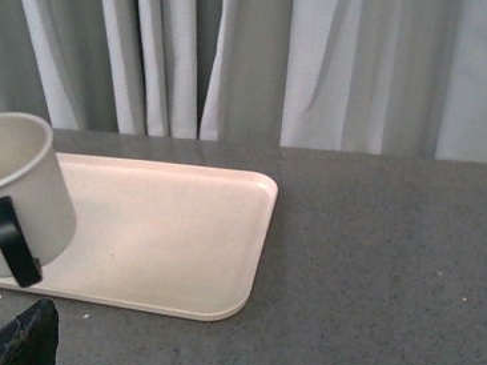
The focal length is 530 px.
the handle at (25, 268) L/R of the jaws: left
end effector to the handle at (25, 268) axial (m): 0.214
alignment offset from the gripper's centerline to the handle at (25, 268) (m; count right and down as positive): [-0.152, 0.154]
